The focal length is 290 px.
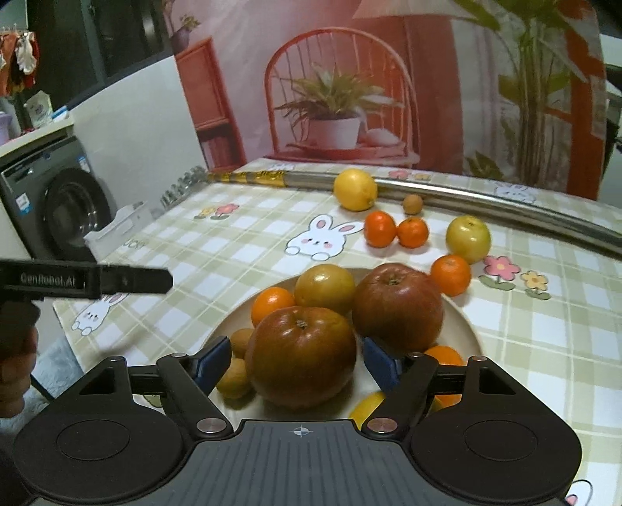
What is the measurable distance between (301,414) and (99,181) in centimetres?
166.0

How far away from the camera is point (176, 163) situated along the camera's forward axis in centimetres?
129.8

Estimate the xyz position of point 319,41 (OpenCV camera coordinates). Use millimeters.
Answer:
(50, -559, 541)

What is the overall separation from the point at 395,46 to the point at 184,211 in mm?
579

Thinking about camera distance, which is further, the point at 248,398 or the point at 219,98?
the point at 219,98

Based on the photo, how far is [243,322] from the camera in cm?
22.9

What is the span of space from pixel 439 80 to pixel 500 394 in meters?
0.669

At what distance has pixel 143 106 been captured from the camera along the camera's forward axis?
1.116 meters

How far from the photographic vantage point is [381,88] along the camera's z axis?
0.563 m

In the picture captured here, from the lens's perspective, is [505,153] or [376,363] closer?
[376,363]

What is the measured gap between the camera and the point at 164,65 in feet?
3.312

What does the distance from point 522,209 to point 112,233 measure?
132.3 cm

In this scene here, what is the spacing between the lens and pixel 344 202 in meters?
0.368

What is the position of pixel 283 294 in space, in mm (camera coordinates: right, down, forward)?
(-12, 16, 220)

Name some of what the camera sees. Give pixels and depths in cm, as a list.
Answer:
- small brown fruit [412, 204]: 33.4 cm
- washing machine [58, 209]: 104.5 cm
- lemon [356, 189]: 34.8 cm
- cream plate [462, 331]: 17.2 cm
- green apple [467, 238]: 22.7 cm

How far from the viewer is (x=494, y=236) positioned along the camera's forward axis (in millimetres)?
277

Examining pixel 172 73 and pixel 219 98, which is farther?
pixel 172 73

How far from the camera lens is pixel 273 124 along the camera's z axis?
0.763 m
